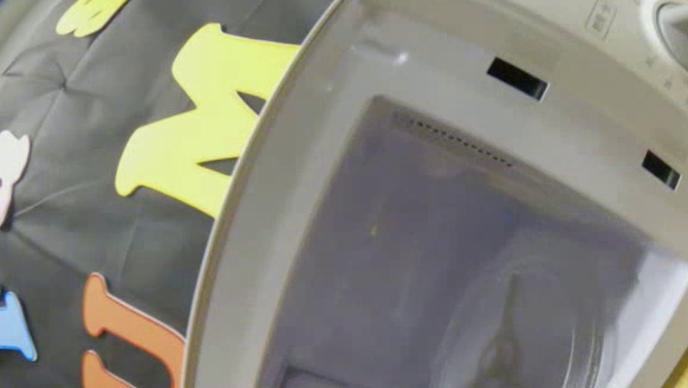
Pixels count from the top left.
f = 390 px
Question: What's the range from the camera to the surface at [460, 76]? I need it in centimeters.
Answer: Depth: 12.6 centimeters.

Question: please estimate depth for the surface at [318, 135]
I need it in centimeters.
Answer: Close to 12.9 centimeters.

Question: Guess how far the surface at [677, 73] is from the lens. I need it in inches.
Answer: 3.5 inches from the camera.

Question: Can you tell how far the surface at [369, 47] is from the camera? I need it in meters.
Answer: 0.126 meters, roughly.

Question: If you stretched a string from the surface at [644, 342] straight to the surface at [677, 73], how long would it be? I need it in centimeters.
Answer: They're about 15.2 centimeters apart.

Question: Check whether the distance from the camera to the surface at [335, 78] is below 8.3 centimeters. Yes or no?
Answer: no

